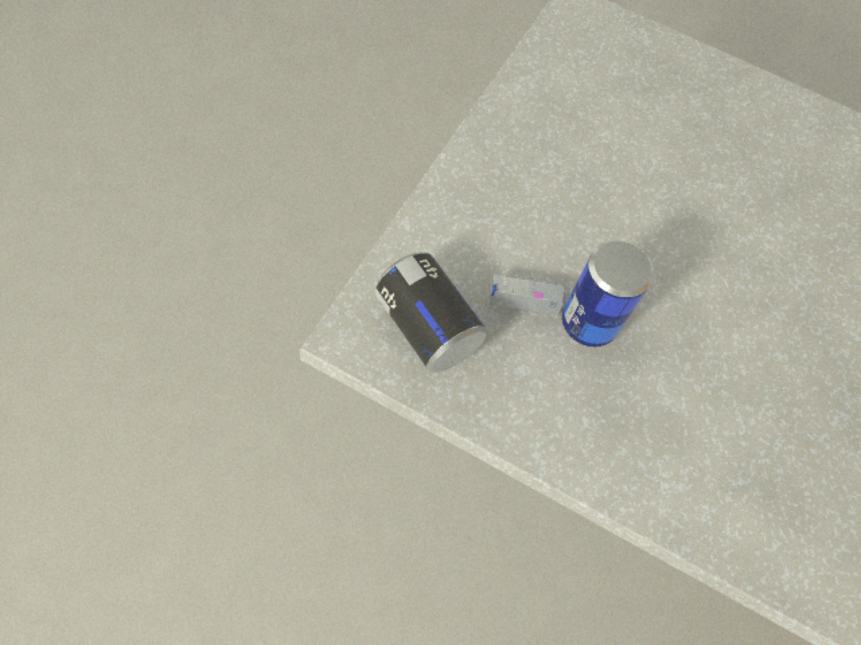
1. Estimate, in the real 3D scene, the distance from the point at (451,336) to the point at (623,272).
18.1 cm
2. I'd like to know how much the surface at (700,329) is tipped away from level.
0 degrees
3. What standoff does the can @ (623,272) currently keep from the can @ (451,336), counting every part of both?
9.7 cm
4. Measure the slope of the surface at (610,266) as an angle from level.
0 degrees
